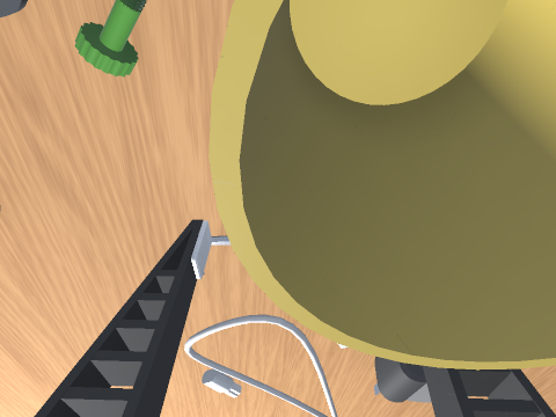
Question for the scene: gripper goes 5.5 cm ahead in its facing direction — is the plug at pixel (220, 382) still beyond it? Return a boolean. False
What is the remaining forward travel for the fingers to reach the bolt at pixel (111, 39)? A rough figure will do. Approx. 3 cm.
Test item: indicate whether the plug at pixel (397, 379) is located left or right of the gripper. Right.
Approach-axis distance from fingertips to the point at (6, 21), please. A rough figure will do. Approx. 4 cm.
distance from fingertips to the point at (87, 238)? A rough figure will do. Approx. 14 cm.
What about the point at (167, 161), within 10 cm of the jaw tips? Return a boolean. True
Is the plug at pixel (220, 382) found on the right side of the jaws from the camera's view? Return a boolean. False
